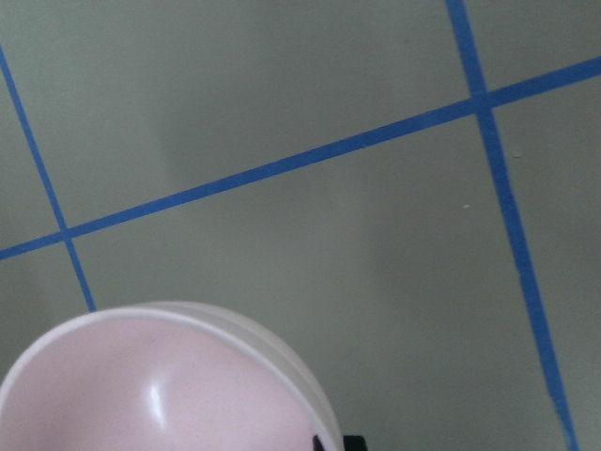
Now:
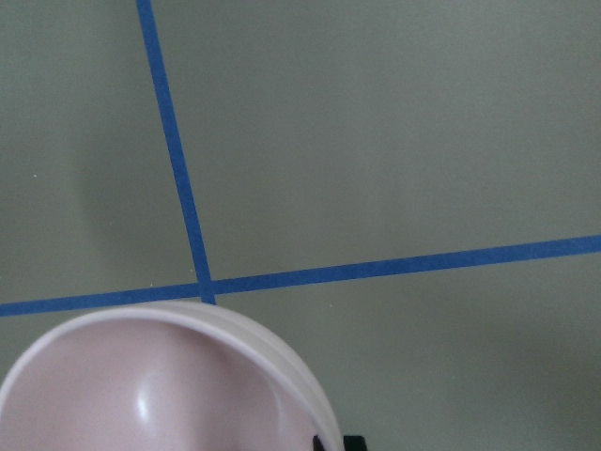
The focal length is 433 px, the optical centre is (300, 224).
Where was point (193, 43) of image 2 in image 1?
[29, 69]
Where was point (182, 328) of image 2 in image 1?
out of view
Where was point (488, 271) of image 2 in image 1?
[216, 195]
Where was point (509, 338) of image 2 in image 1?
[239, 243]
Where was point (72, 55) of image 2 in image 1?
out of view
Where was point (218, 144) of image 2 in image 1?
[53, 133]
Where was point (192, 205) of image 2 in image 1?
[48, 176]
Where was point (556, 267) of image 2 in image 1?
[255, 186]
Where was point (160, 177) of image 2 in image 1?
[29, 160]
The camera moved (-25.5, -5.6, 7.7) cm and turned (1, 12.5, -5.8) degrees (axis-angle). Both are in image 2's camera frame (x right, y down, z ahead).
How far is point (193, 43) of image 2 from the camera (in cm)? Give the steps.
Match in image 1: (29, 69)
Lens distortion: small
Without the rotation = (29, 69) rotated by (-1, -12.5, 5.8) degrees = (-101, 14)
Shift in x = -101 - 193 = -294 px
Pixels from centre = -101 - 300 = -401 px
Depth = (focal length × move right - pixels from centre × move ahead) / shift = (433 × (-25.5) - (-401) × 7.7) / (-294) = (-11041.5 - (-3087.7)) / (-294) = -7953.8 / (-294) = 27.1 cm
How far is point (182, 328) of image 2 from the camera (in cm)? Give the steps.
Match in image 1: out of view, so can't triangulate
Depth by eye ≈ 19.0 cm
